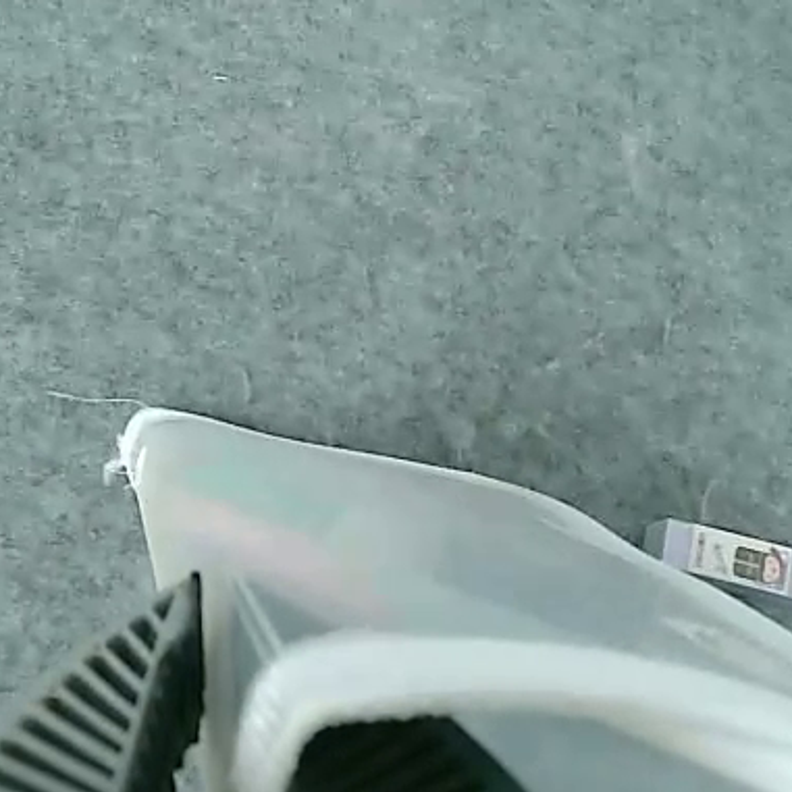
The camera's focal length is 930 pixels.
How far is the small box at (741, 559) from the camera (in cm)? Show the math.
Real span ≈ 1.9 cm
Endpoints: (735, 587), (747, 537)
Apparent span = sqrt((747 - 735)^2 + (587 - 537)^2) = 51 px
Distance = focal length * real span / apparent span = 930 * 1.9 / 51 = 34.6 cm
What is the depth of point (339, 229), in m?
0.350
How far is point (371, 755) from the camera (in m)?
0.100
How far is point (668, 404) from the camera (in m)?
0.349
